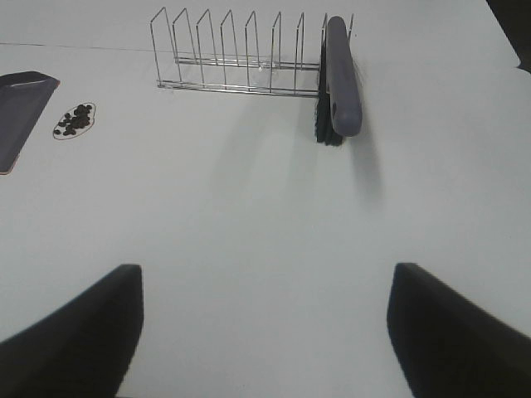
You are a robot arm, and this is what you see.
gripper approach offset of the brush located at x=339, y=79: 13.5 inches
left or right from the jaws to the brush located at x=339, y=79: right
